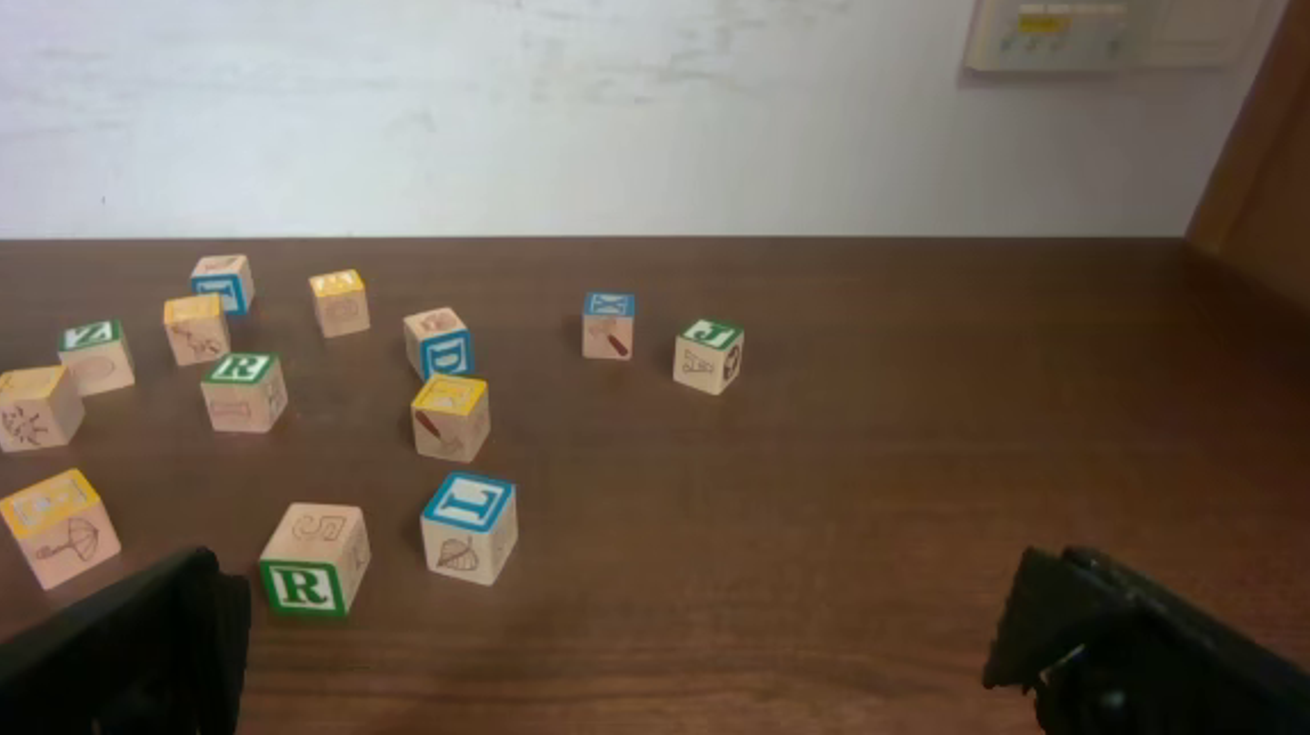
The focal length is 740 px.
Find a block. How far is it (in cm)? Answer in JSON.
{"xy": [58, 519], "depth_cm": 29.6}
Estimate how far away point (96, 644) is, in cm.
6.5
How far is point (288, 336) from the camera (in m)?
0.483
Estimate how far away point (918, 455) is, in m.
0.387
